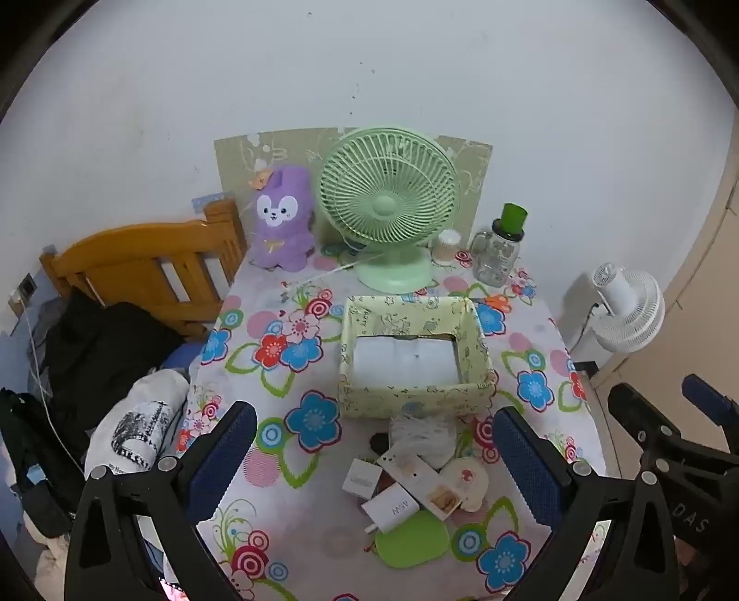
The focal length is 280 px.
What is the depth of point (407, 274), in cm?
58.3
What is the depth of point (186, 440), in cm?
34.3
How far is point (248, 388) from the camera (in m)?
0.42
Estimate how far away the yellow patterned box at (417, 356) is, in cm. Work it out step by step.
Actual size ≈ 17.5 cm
Edge pixels: (416, 296), (418, 415)
Size in the image = √((418 − 416)² + (415 − 296)²) = 119 px
Distance = focal length × actual size / size in the image = 280 × 17.5 / 119 = 41.2 cm
